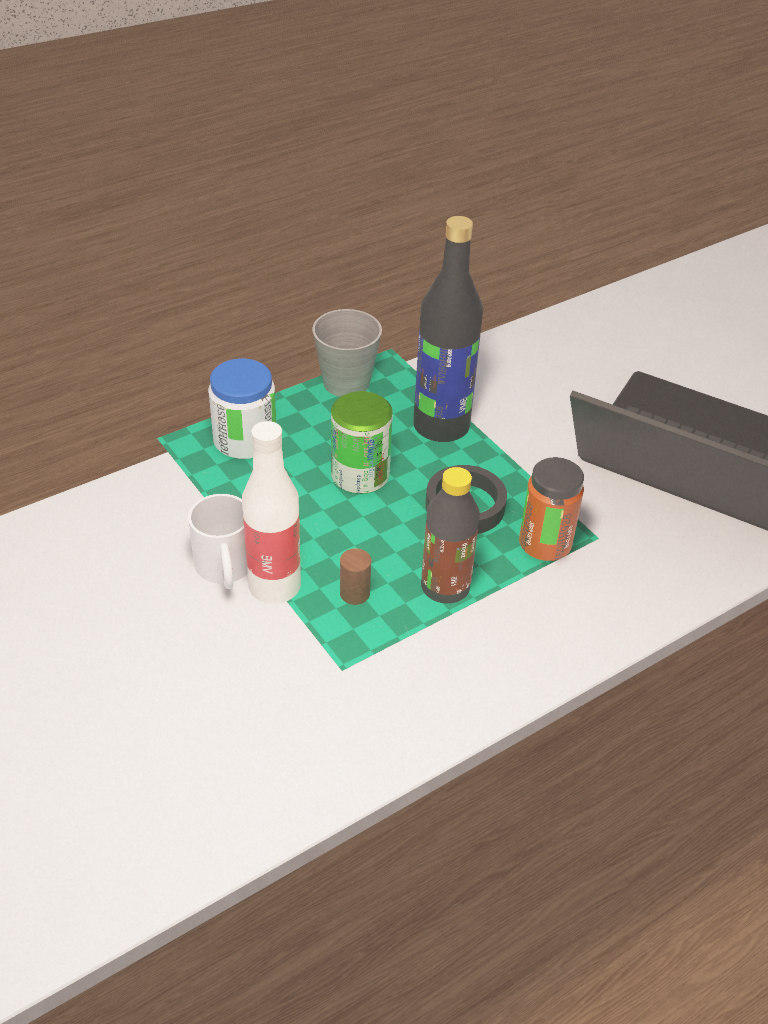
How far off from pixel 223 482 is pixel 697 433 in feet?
2.041

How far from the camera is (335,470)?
1.403m

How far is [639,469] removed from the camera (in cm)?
140.7

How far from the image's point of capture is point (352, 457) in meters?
1.367

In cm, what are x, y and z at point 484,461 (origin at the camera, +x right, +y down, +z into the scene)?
(12.9, -6.5, 146.4)

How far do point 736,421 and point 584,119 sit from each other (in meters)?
2.840

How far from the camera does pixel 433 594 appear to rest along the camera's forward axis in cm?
128.7

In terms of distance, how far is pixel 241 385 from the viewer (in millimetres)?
1389

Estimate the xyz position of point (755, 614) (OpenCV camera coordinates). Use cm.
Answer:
(79.3, 21.9, 242.7)

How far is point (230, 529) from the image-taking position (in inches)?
52.48

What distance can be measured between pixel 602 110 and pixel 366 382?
9.747 feet

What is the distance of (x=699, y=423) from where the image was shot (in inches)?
59.61

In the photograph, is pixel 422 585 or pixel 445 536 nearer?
pixel 445 536

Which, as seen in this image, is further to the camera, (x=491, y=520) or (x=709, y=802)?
(x=709, y=802)

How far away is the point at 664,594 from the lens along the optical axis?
4.307ft

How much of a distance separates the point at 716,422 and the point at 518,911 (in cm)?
92.9

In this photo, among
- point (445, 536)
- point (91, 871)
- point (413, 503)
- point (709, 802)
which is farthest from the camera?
point (709, 802)
